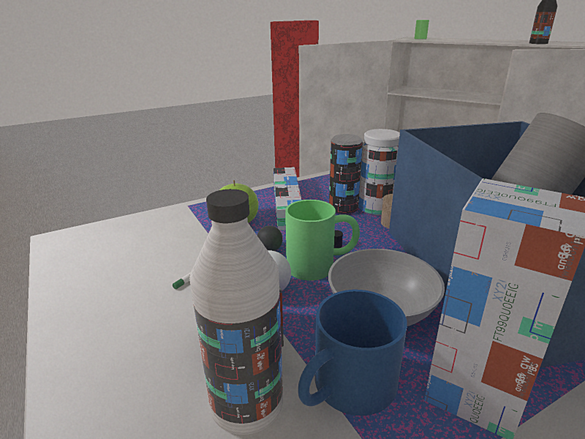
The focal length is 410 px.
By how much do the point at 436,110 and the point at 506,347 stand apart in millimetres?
1479

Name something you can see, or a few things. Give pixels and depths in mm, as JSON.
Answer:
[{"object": "mug", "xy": [352, 367], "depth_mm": 350}, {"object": "ball", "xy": [270, 238], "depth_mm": 601}, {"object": "bottle", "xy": [238, 318], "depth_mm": 301}, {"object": "bowl", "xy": [390, 279], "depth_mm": 536}]

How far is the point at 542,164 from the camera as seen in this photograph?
1.615 feet

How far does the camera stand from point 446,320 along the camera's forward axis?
340 millimetres

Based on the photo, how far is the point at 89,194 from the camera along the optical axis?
2542 millimetres

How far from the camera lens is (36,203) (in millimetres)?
2439

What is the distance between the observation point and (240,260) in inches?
11.55

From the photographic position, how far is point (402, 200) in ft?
2.014

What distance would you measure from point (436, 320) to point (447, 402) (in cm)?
12.7

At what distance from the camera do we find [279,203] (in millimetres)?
684

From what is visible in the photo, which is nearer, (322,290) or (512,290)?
(512,290)

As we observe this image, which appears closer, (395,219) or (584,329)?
(584,329)

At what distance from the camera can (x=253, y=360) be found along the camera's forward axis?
32.3 cm

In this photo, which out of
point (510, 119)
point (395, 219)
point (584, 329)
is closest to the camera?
point (584, 329)

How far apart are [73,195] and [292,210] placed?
2.391 meters

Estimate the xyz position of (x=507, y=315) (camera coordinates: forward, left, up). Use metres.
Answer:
(0.308, -0.161, -0.072)

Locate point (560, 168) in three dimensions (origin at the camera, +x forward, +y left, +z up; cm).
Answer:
(48.6, -31.7, 6.0)

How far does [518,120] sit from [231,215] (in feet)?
3.950
